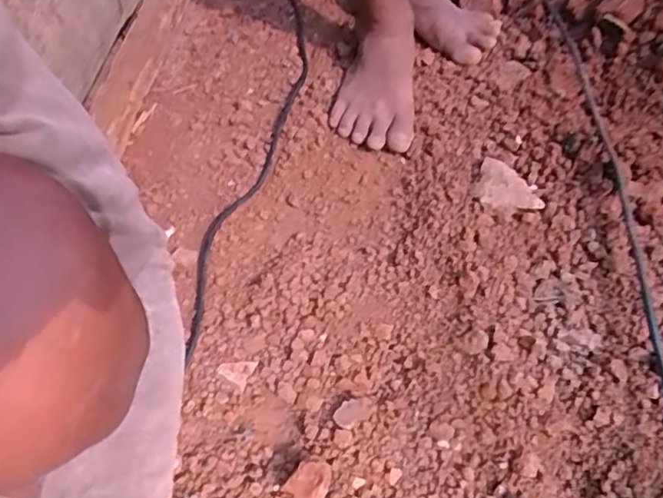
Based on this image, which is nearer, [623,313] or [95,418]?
[95,418]

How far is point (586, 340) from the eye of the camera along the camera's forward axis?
55.9 cm

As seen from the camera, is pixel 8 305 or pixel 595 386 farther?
pixel 595 386

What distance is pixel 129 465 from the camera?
0.328 meters

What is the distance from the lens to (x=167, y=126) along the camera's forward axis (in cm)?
85.7

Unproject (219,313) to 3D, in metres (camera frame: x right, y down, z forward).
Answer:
(-0.115, 0.066, 0.629)

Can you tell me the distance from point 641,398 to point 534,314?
0.115 m

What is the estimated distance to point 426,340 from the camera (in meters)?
0.584

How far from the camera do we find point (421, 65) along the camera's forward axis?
0.887m

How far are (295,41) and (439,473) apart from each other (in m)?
0.684

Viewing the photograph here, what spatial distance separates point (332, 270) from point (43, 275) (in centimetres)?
48.8

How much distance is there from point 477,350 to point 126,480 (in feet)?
1.114

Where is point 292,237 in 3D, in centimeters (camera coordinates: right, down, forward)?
(-4.4, -1.3, 69.2)

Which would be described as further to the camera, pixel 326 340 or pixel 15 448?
pixel 326 340

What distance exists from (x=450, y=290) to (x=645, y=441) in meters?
0.214

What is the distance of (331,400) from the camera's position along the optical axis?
0.548m

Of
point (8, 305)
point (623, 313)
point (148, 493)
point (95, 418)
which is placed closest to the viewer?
point (8, 305)

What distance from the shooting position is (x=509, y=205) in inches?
26.51

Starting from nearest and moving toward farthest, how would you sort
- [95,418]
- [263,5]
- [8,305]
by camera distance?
[8,305] < [95,418] < [263,5]

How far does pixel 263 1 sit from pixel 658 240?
72.2 centimetres

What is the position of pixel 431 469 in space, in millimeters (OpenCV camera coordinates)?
(84, 185, 510)

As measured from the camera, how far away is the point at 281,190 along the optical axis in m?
0.752

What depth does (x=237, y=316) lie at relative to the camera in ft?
2.032
